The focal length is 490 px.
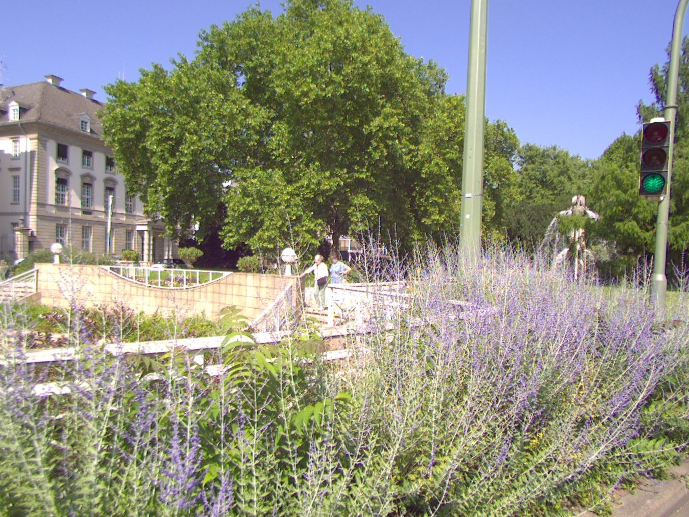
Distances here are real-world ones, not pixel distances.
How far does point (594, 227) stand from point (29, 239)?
51.0 meters

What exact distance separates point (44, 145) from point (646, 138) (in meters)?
55.9

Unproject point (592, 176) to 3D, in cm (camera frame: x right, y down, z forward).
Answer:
(1647, -523, 3428)

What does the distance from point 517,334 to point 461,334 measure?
374mm

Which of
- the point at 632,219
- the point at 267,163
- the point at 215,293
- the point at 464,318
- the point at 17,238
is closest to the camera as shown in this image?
the point at 464,318

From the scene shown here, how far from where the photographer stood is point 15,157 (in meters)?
48.8

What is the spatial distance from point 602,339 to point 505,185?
54.9 m

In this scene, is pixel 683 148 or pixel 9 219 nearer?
pixel 683 148

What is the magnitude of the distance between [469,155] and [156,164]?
2440 cm

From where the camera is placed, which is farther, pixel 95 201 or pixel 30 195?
pixel 95 201

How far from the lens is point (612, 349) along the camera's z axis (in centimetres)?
351

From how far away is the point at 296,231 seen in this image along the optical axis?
28.4 m

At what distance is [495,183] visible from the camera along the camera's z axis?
56.3 metres

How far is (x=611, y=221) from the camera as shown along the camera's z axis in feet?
120

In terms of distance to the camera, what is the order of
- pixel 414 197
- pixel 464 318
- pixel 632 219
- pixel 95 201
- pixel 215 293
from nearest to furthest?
pixel 464 318, pixel 215 293, pixel 414 197, pixel 632 219, pixel 95 201

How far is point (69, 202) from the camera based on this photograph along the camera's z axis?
170ft

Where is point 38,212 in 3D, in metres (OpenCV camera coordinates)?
(-31.14, -4.47, 48.27)

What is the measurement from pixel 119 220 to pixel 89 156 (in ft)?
26.6

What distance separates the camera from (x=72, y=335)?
3447 millimetres

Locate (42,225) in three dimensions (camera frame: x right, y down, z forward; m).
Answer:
(-31.04, -3.26, 48.66)

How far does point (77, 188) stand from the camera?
2081 inches

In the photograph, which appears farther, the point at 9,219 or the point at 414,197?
the point at 9,219

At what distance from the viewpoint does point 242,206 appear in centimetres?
2797
